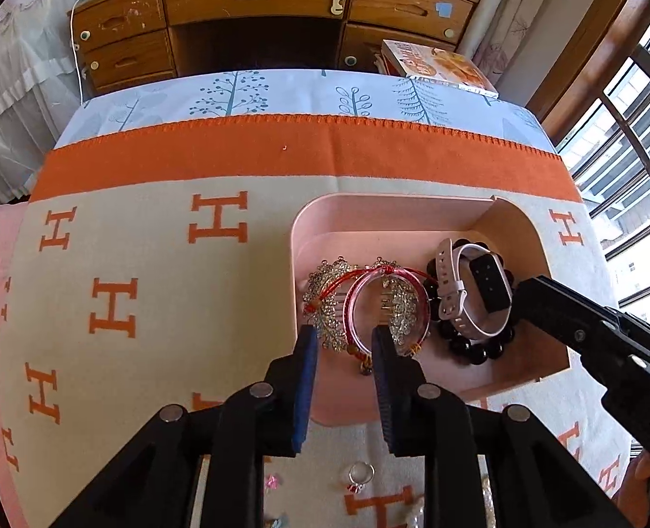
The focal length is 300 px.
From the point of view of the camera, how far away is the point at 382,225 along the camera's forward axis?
0.208 m

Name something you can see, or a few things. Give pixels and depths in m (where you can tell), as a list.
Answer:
- blanket (148, 242): 0.199 m
- ring (359, 476)
- black bead bracelet (477, 348)
- white watch (475, 292): 0.204 m
- pink tray (511, 222): 0.192 m
- pink bangle (388, 314)

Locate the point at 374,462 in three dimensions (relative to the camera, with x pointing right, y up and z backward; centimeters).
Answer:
(2.9, -12.6, -15.6)

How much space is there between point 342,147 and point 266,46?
731 millimetres

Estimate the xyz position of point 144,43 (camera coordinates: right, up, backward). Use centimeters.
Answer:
(-53.6, 63.5, -56.3)

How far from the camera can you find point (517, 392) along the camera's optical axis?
17.8 centimetres

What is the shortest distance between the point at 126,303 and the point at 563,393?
0.360m

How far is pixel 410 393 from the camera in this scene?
7.8 centimetres

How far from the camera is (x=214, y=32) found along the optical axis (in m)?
0.624

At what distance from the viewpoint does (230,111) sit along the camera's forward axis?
10.19 inches

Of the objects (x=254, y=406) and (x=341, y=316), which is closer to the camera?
(x=254, y=406)

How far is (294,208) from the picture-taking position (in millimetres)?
219

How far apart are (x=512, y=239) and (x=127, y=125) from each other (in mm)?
386

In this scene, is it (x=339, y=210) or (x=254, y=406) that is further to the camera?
(x=339, y=210)

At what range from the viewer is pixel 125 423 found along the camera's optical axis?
0.147 meters

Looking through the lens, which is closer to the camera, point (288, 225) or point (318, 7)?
point (288, 225)

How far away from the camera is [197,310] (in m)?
0.184

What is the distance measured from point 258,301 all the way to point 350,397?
85 mm
